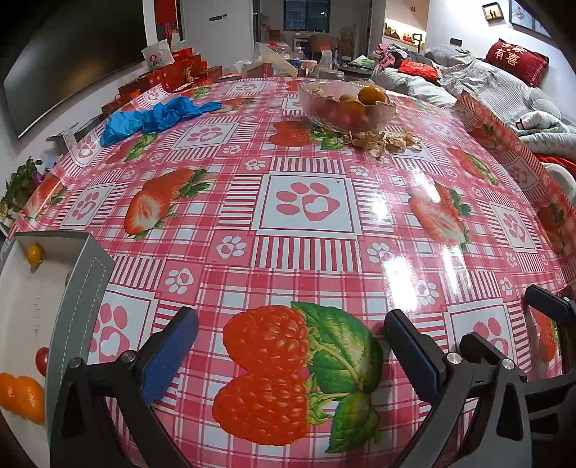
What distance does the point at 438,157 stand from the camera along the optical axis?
0.229 meters

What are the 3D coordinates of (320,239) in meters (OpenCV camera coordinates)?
(0.020, -0.005, 0.146)

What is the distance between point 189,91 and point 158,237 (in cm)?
48.0

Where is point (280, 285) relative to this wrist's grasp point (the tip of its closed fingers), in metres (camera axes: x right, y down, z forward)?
(-0.005, -0.012, -0.003)

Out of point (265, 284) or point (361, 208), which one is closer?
point (265, 284)

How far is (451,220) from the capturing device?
0.160m

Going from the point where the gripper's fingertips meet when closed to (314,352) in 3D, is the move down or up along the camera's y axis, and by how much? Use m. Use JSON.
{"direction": "down", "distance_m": 0.019}

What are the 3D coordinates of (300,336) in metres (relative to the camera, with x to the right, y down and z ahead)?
(0.005, 0.047, 0.109)

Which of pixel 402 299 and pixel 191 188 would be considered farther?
pixel 191 188

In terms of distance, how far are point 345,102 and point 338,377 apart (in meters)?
0.244

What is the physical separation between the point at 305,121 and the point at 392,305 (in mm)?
251

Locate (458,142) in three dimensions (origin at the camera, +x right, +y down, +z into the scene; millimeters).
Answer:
(296, -182, 276)

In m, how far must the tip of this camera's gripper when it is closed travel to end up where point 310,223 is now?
0.058

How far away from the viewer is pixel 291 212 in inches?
6.32

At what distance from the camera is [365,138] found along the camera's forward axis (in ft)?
0.688

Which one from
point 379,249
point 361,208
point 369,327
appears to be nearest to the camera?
point 369,327

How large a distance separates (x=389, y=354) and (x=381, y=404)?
0.092 feet

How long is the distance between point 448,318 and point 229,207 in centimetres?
17.4

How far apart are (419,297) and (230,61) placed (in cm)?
466.4

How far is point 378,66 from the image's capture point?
5.307ft

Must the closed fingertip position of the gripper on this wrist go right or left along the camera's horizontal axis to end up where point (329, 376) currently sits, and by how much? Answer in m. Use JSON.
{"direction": "right", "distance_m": 0.020}

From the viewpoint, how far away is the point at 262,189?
0.580ft

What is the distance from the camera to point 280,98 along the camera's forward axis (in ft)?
1.079

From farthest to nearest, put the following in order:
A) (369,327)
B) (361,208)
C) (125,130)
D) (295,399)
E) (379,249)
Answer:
1. (125,130)
2. (361,208)
3. (379,249)
4. (369,327)
5. (295,399)

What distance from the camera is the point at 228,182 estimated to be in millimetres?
183

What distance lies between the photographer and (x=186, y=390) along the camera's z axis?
0.088m

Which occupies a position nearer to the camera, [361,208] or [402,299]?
[402,299]
